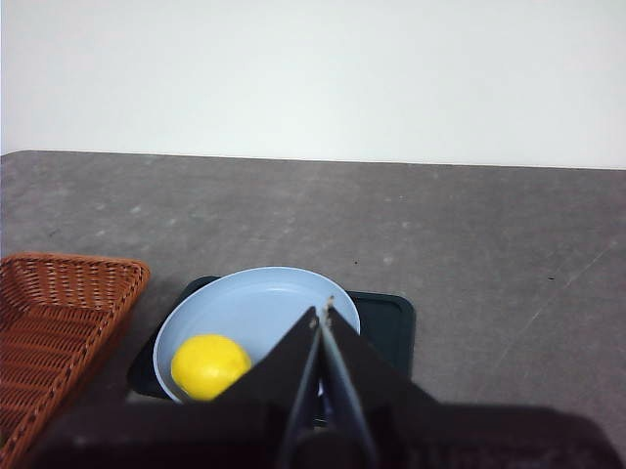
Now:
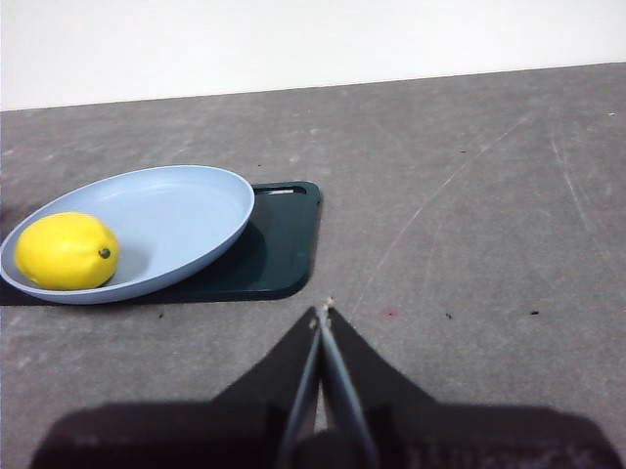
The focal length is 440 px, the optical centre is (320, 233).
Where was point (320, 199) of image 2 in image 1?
[413, 320]
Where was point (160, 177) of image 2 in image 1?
[275, 277]
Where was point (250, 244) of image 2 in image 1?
hidden
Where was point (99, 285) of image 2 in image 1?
hidden
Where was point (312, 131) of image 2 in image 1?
[404, 225]
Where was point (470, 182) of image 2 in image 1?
[557, 321]
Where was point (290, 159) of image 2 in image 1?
[385, 260]
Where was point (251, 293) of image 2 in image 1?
hidden
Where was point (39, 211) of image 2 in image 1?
[181, 308]
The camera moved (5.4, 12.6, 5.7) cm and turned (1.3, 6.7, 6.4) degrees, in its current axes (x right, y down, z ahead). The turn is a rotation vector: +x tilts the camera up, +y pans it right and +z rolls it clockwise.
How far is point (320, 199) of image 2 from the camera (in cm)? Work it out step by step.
In image 1: (413, 320)
Lens distortion: small
With the camera's turn undone = (413, 320) rotated by (-1.3, -6.7, -6.4) degrees = (370, 321)
Shift in y = 321 - 199 = 122 px
Pixels from centre = 321 - 233 = 88 px
Depth = (focal length * move down - pixels from centre * move ahead) / shift = (440 * 12.6 - 88 * 5.7) / 122 = (5544 - 501.6) / 122 = 5042.4 / 122 = 41.3 cm
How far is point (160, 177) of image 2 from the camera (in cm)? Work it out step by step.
In image 1: (275, 277)
Lens distortion: small
With the camera's turn undone = (275, 277) rotated by (-1.3, -6.7, -6.4) degrees = (228, 296)
Shift in y = 296 - 177 = 119 px
Pixels from centre = 296 - 233 = 63 px
Depth = (focal length * move down - pixels from centre * move ahead) / shift = (440 * 12.6 - 63 * 5.7) / 119 = (5544 - 359.1) / 119 = 5184.9 / 119 = 43.6 cm
